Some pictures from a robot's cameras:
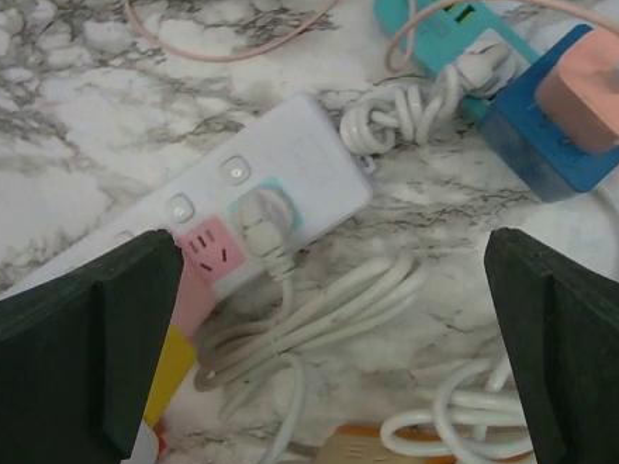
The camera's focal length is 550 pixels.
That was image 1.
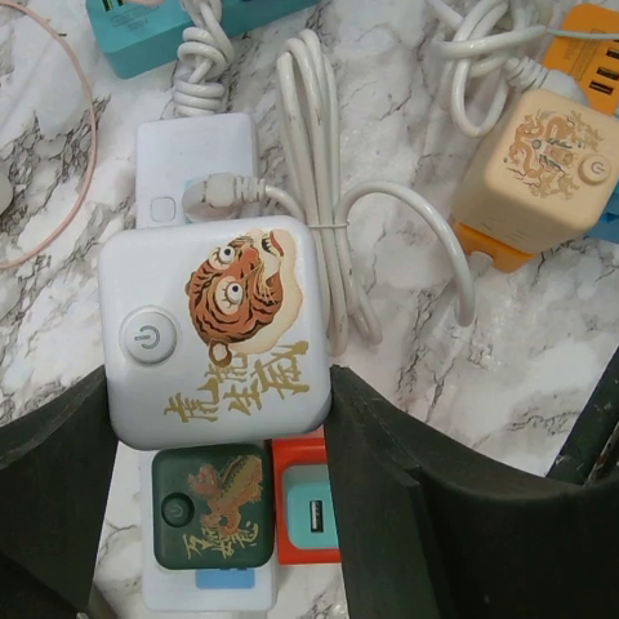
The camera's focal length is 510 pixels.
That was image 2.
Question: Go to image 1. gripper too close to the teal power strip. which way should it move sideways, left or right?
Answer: Left.

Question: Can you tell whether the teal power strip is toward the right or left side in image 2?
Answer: Left.

